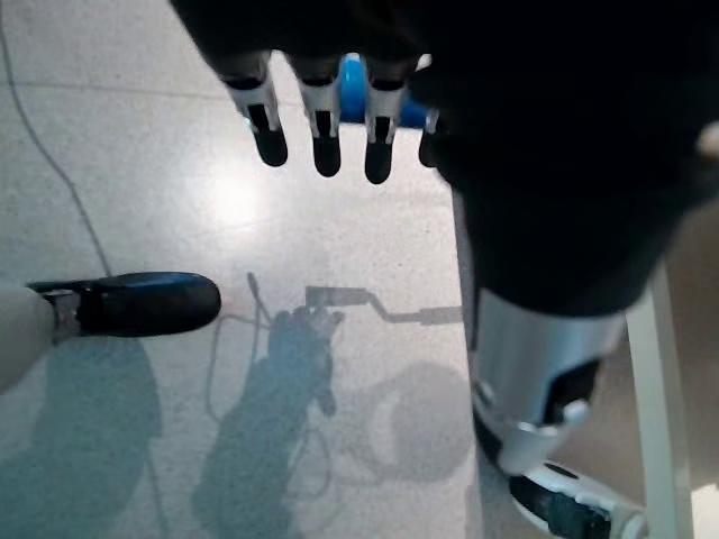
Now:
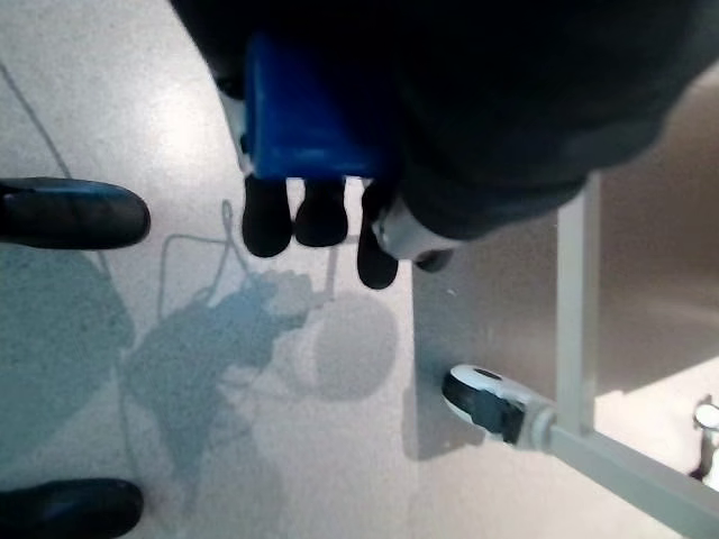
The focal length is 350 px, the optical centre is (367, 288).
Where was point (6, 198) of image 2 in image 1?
[103, 296]
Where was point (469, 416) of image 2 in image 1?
[544, 523]
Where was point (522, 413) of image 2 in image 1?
[608, 523]
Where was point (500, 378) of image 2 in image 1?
[577, 477]
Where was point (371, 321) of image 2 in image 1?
[428, 407]
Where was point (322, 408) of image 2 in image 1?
[378, 505]
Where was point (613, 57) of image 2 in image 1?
on the gripper
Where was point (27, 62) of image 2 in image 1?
[128, 178]
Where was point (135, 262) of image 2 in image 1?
[204, 350]
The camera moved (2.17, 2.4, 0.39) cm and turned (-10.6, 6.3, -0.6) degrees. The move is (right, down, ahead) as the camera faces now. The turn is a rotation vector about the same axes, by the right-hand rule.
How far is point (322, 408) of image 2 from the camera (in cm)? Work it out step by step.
Match in image 1: (378, 505)
Lens distortion: small
With the camera's turn undone = (378, 505) rotated by (10.6, -6.3, 0.6) degrees = (338, 424)
Parallax in x = 338 - 322 = 16 px
Pixels from centre = 338 - 367 = -29 px
Depth = (focal length * move right - pixels from centre * move ahead) / parallax = (350 * 2.17 - (-29) * 0.39) / 16 = (759.5 - (-11.31)) / 16 = 770.81 / 16 = 48.2 cm
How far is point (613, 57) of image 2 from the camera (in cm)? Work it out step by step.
Match in image 1: it moves with the camera, so can't triangulate
Depth ~ 4.4 cm
